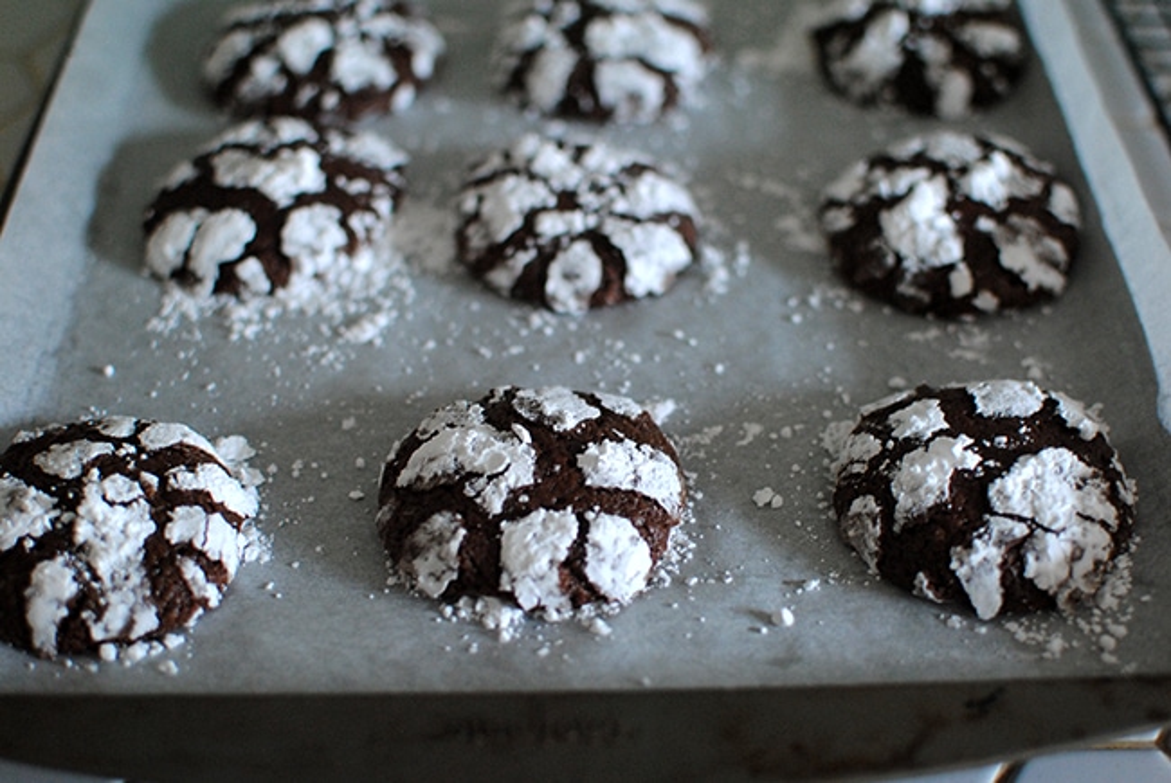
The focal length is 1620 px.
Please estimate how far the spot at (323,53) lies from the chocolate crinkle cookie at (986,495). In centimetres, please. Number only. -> 18.4
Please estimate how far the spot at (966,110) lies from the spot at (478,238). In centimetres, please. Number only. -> 12.1
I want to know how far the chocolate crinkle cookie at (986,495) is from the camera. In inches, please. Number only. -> 11.4
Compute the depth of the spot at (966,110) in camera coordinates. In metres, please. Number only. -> 0.378
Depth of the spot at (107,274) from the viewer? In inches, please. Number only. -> 13.6
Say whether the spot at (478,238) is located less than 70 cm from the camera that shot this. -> Yes.
